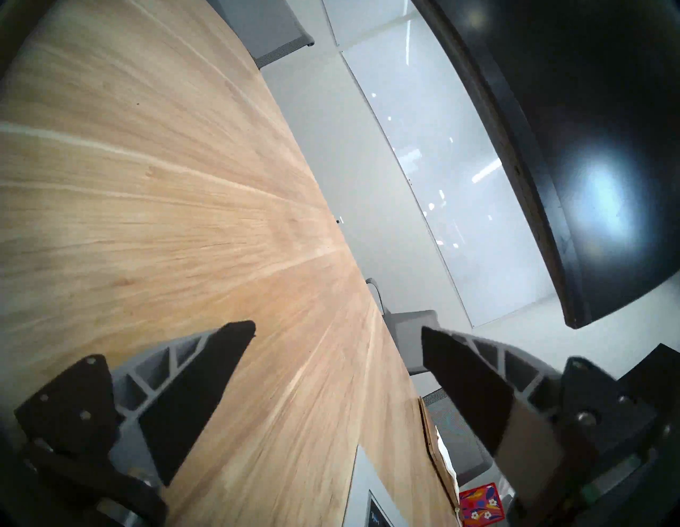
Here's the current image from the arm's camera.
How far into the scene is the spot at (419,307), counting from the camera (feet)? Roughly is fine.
approximately 8 ft
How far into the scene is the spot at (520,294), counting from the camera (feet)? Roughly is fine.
approximately 7 ft
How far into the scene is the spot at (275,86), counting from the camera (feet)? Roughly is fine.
approximately 8 ft
